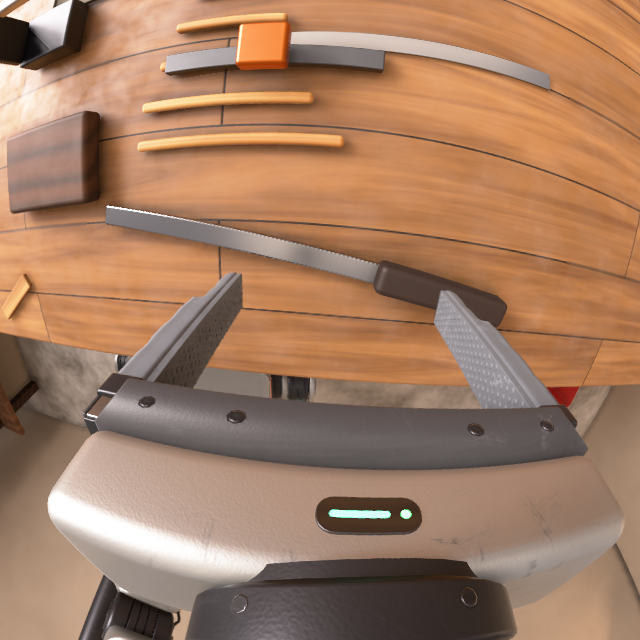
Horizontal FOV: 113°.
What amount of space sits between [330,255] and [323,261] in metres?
0.010

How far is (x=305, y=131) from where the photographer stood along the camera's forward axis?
305mm

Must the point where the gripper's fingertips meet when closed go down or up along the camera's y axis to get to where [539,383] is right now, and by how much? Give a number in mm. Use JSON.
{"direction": "down", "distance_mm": 40}

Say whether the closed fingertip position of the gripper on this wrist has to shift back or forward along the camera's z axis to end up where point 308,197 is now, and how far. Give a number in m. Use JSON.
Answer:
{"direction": "forward", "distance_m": 0.130}

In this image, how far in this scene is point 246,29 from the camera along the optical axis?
0.214m

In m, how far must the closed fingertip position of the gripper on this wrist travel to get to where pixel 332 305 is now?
0.184

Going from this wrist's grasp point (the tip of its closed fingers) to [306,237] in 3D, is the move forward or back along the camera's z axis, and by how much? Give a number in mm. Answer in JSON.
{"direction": "forward", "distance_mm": 149}

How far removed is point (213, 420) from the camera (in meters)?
0.070

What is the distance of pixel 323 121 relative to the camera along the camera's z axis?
0.300 meters

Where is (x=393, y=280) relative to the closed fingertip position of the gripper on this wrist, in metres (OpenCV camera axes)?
(0.065, -0.028, 0.131)

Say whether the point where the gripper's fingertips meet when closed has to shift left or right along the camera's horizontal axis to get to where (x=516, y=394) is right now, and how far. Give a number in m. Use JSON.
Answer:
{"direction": "right", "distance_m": 0.061}

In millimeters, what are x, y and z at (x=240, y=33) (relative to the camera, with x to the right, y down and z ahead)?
(-75, -272, 216)

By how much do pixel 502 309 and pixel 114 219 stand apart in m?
0.488

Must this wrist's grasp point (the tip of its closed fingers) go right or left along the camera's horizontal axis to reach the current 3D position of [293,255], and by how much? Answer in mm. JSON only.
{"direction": "left", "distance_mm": 43}

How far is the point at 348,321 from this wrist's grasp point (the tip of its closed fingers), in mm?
195

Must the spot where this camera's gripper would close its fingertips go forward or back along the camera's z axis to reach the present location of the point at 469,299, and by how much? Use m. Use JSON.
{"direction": "forward", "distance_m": 0.136}

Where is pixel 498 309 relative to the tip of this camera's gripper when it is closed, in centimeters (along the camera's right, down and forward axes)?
(19.9, 0.2, 14.0)

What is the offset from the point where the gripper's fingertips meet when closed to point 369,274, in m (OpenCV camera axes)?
(0.042, -0.037, 0.151)

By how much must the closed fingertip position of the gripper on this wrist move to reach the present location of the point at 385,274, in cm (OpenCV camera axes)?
(5.6, -3.4, 12.9)
